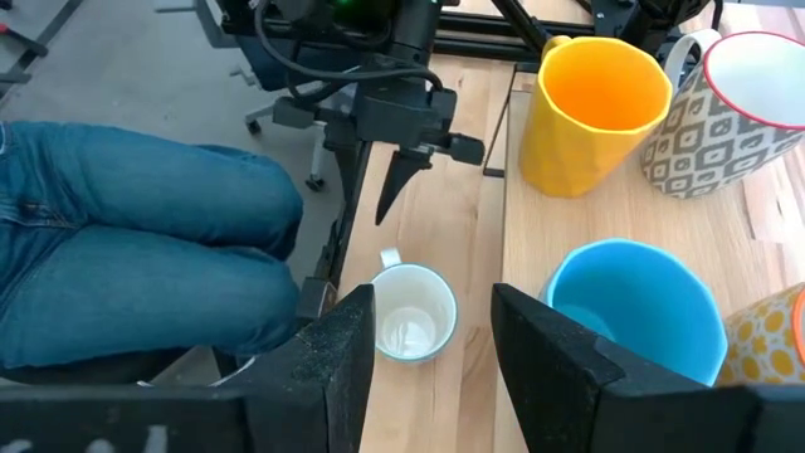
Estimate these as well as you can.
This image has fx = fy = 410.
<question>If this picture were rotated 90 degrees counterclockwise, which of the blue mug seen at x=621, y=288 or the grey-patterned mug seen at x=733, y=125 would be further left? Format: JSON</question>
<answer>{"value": "the grey-patterned mug"}</answer>
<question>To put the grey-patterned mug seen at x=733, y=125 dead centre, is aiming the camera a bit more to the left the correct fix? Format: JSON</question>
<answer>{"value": "no"}</answer>
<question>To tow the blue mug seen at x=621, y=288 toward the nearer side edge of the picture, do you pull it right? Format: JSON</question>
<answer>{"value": "yes"}</answer>
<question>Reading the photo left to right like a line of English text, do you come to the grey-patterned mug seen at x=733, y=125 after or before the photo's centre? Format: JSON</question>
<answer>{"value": "after"}</answer>
